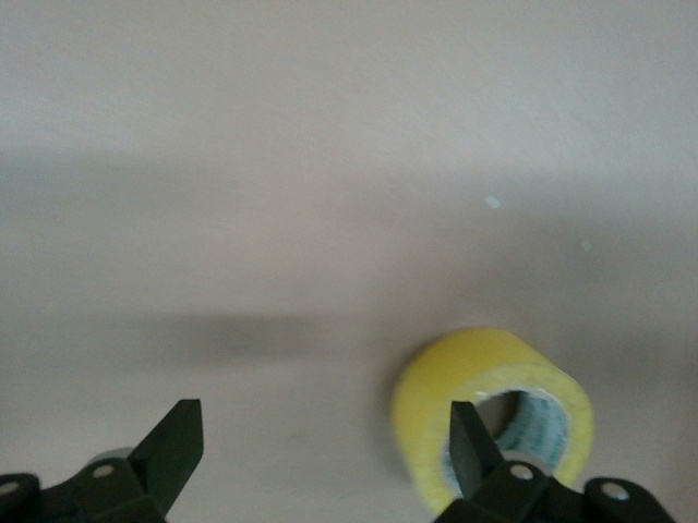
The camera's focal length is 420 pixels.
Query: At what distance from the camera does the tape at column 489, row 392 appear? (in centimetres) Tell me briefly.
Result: The estimated depth of the tape at column 489, row 392 from the camera is 21.8 centimetres.
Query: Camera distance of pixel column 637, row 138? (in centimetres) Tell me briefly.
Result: The camera is separated from pixel column 637, row 138 by 25.4 centimetres.
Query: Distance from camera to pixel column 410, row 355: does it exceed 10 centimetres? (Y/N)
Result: Y.
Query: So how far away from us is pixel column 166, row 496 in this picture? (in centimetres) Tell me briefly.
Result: In this image, the depth of pixel column 166, row 496 is roughly 12.3 centimetres.
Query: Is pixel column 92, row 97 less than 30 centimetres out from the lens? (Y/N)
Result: Y.
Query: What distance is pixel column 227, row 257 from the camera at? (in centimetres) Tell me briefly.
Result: The range from the camera to pixel column 227, row 257 is 23.4 centimetres.
